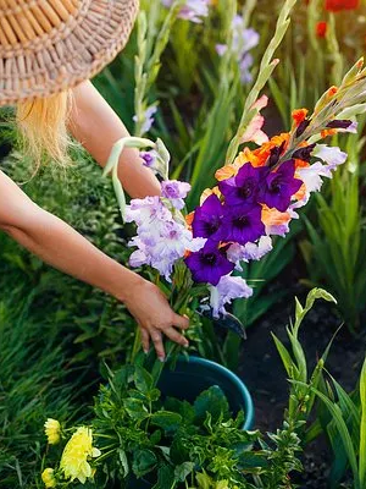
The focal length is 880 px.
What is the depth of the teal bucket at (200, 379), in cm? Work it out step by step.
Endpoints: (159, 377), (254, 414)
True span ≈ 22.7 cm
Span in the image = √((254 − 159)² + (414 − 377)²) = 102 px
Depth = focal length × true span / span in the image = 880 × 22.7 / 102 = 195.8 cm
